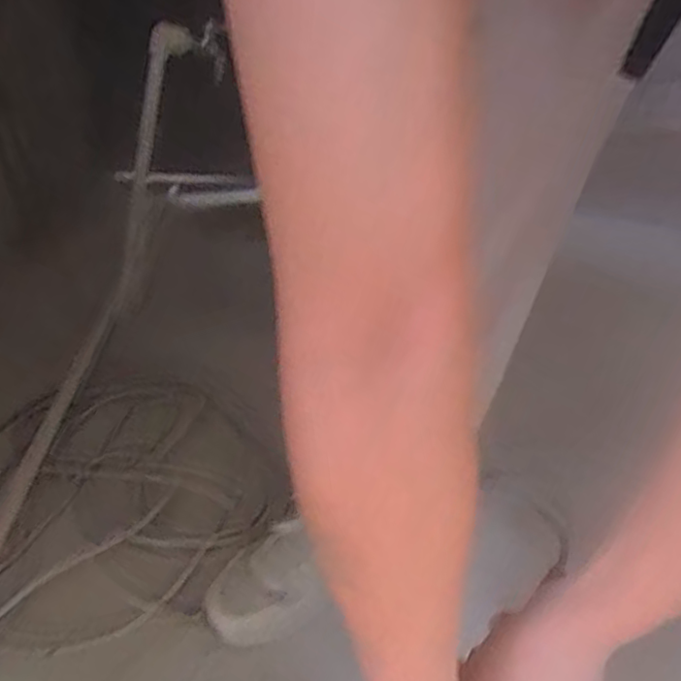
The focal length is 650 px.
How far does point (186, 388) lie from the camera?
1.069 metres

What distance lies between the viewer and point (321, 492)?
29.6cm

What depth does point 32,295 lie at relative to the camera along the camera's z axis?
166.1 centimetres

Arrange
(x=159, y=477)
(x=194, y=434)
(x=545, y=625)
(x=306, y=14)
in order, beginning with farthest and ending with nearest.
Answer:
(x=194, y=434) → (x=159, y=477) → (x=545, y=625) → (x=306, y=14)

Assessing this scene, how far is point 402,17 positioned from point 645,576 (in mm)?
290

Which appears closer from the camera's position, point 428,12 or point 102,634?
point 428,12

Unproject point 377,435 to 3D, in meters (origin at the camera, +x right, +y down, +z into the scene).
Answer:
(0.015, 0.043, 0.288)

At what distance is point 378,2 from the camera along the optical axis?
0.723ft

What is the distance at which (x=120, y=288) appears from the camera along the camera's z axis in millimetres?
1310

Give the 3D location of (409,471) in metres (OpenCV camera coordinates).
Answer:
(0.031, 0.061, 0.296)

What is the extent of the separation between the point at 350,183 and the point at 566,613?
28.4 centimetres

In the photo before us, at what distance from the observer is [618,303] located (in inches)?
19.28

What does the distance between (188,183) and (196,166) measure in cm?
3.5

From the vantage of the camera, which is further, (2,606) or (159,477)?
(159,477)

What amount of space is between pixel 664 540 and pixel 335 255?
0.228m

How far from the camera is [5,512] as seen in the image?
797 millimetres

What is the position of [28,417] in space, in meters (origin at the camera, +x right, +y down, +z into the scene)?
(-0.506, 0.124, 1.005)

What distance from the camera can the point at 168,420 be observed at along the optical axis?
0.997 metres

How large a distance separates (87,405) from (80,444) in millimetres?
126

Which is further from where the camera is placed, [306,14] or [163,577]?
[163,577]

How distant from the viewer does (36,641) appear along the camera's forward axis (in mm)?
634

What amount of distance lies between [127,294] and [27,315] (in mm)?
485

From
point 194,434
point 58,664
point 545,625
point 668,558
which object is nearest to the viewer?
point 668,558
